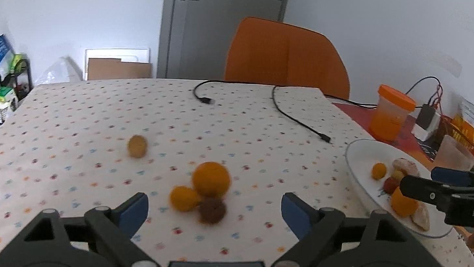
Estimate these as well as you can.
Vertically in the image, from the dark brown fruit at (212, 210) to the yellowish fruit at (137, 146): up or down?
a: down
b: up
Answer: b
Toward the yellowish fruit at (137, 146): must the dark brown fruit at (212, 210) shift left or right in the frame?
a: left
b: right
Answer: a
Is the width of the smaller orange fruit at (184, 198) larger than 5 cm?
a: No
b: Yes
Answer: a
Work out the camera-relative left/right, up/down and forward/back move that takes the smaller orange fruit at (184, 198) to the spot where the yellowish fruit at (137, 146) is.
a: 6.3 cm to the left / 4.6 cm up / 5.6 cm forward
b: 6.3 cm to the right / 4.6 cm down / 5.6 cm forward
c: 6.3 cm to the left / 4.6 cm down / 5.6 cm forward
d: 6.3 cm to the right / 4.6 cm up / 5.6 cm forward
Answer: a
